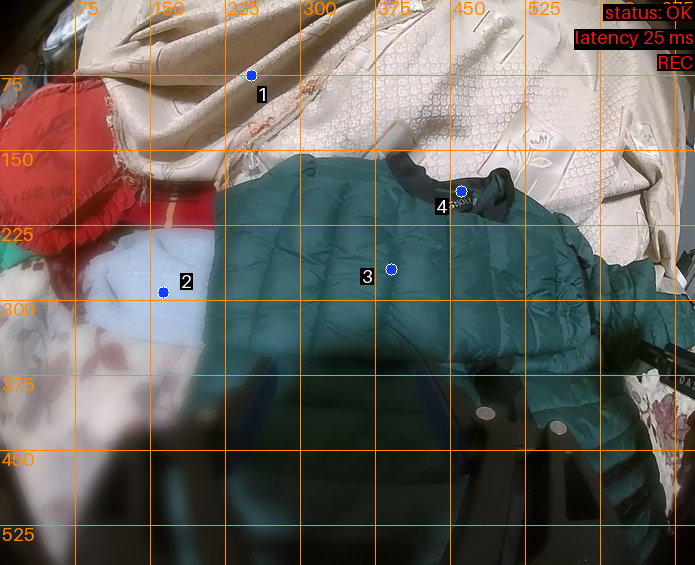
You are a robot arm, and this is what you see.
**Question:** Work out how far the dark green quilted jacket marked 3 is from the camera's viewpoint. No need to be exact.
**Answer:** 200 mm.

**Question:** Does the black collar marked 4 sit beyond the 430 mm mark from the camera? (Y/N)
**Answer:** N.

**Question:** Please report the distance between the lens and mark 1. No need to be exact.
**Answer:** 234 mm.

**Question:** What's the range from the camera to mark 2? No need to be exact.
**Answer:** 215 mm.

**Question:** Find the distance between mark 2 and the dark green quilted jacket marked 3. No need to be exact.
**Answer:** 212 mm.

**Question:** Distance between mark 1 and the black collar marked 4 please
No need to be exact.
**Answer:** 296 mm.

